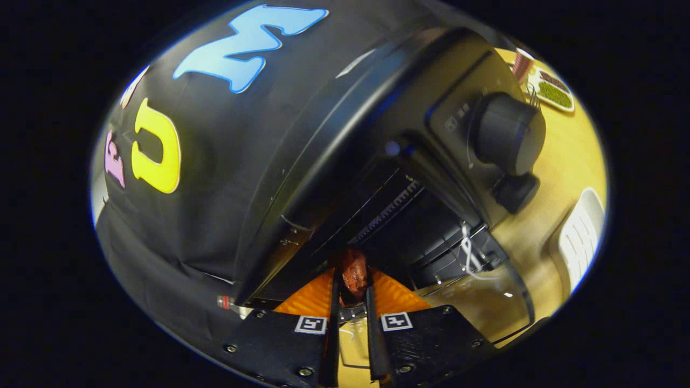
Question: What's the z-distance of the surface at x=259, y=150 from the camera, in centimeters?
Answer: 34.7 cm

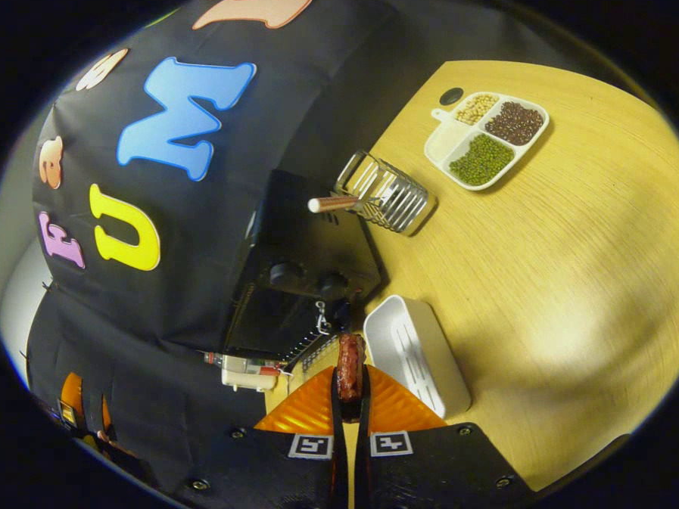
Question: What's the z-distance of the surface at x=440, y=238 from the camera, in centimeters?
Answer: 25.5 cm

